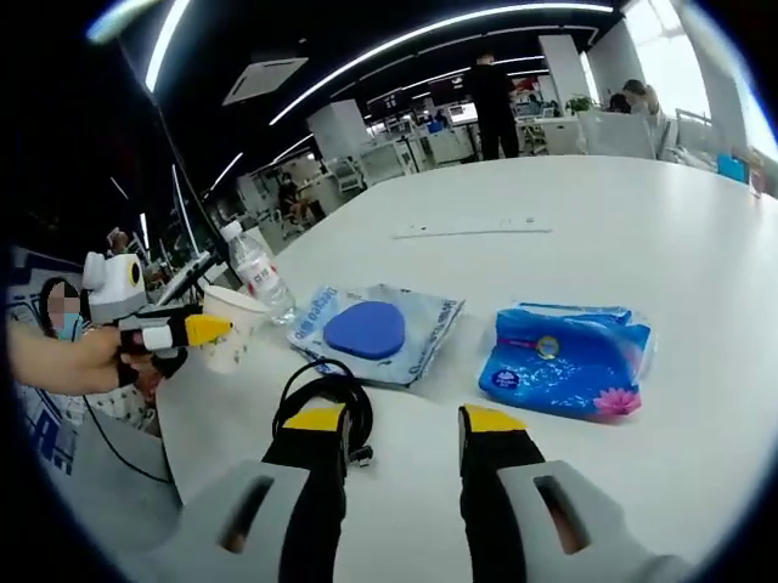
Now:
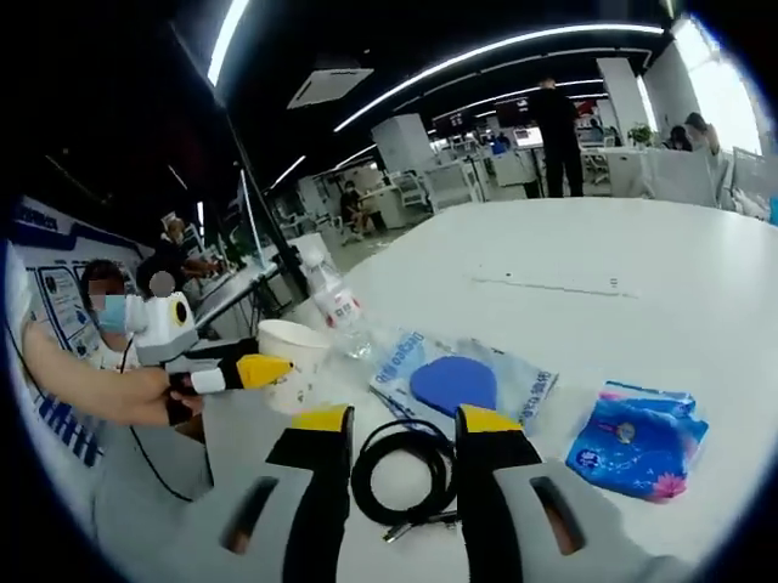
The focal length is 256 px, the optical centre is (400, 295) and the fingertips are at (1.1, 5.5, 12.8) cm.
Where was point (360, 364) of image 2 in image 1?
[285, 328]
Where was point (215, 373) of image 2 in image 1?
[164, 330]
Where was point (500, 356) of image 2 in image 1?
[406, 294]
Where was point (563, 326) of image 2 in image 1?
[473, 262]
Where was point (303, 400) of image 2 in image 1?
[239, 361]
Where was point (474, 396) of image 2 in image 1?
[382, 335]
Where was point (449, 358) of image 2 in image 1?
[359, 305]
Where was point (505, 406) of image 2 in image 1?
[412, 338]
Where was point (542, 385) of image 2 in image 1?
[447, 313]
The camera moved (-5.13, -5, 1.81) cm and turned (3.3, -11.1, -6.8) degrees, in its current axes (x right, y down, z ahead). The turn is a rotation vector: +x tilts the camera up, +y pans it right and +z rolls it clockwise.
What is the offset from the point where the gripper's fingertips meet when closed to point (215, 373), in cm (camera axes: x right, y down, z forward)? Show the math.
In image 1: (164, 330)
Lens distortion: too large to triangulate
Estimated depth ≈ 17.4 cm
Right of the camera ≈ -16.2 cm
Down from the camera ≈ 6.9 cm
From the fingertips = (right, down, depth) − fingertips = (-16.2, 6.9, 17.4) − (1.1, 5.5, 12.8) = (-17.3, 1.4, 4.6) cm
Between the fingers? no
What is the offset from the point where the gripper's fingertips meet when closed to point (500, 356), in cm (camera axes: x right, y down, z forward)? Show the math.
In image 1: (406, 294)
Lens distortion: too large to triangulate
Estimated depth ≈ 27.4 cm
Right of the camera ≈ 11.5 cm
Down from the camera ≈ 7.1 cm
From the fingertips = (right, down, depth) − fingertips = (11.5, 7.1, 27.4) − (1.1, 5.5, 12.8) = (10.4, 1.6, 14.6) cm
Between the fingers? no
